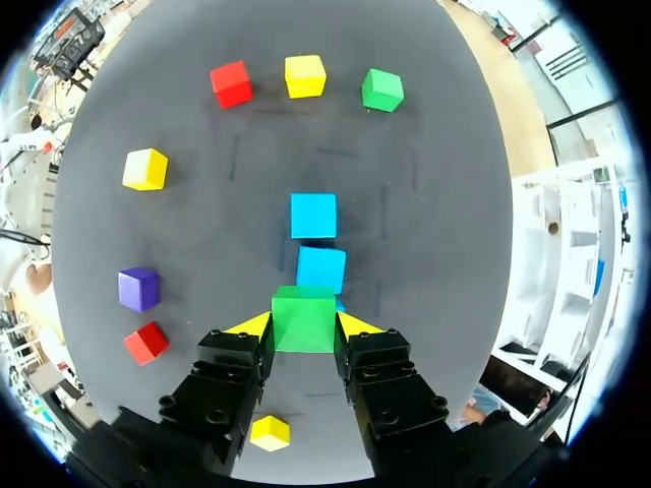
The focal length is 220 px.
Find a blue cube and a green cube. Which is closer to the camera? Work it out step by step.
Blue cube: at (312, 210), depth ~ 14.1 cm
Green cube: at (303, 310), depth ~ 9.3 cm
Comparison: 9.3 < 14.1
Closer: green cube
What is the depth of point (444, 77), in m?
0.179
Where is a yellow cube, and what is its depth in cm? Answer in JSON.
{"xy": [306, 75], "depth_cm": 14.1}
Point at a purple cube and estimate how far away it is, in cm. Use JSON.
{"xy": [138, 284], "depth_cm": 12.9}
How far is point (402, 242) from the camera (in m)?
0.176
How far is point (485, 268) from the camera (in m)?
0.183
